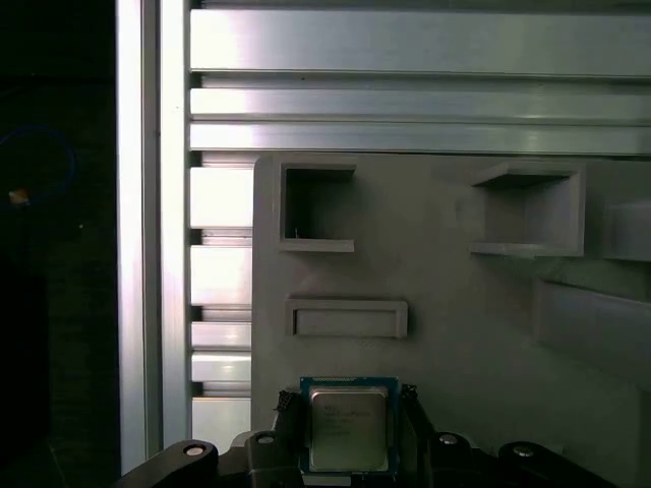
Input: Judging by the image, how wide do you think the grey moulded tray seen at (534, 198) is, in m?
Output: 0.047 m.
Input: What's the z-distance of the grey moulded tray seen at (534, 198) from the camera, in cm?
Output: 18.9 cm.
